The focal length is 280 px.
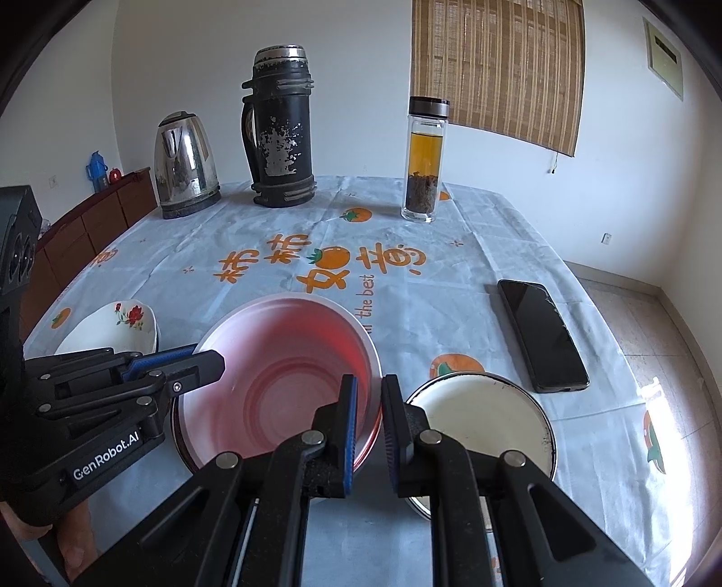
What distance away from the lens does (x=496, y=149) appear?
1410mm

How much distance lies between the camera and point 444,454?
7.0cm

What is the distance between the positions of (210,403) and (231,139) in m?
2.054

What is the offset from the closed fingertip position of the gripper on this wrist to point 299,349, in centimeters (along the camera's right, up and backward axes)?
(-4.3, 1.1, -4.7)

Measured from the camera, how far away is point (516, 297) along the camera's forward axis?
0.298 m

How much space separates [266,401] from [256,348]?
0.118ft

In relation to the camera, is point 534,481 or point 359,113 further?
point 359,113

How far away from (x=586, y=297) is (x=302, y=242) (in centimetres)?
43.6

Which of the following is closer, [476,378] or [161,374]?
[161,374]

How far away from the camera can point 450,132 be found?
1.406 m

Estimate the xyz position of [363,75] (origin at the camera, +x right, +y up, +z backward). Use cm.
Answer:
(-0.5, 139.8, -120.5)

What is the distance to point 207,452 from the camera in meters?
0.121

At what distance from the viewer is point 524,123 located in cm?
124.9

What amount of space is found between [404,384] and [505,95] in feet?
6.177

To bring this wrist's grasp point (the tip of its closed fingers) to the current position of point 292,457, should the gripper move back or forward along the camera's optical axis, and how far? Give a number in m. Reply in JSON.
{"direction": "back", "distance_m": 0.060}

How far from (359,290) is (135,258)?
17.02 inches

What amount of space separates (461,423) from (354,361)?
0.099m

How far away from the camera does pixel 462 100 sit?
4.129 feet

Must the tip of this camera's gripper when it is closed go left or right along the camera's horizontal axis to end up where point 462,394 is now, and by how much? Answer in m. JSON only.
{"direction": "right", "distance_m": 0.066}

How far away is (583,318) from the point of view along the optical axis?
28.2 centimetres

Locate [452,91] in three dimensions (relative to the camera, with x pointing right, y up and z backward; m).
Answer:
(0.539, 1.335, -1.232)

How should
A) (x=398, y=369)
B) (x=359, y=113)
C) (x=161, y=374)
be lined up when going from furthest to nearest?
(x=359, y=113), (x=398, y=369), (x=161, y=374)

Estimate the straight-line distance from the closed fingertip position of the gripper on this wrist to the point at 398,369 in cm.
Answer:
10.9

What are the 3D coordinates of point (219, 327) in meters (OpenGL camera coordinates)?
(-0.088, -0.010, -0.154)

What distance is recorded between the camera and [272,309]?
167mm

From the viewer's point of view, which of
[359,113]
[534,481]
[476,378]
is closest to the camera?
[534,481]

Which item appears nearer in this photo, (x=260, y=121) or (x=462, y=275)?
(x=462, y=275)
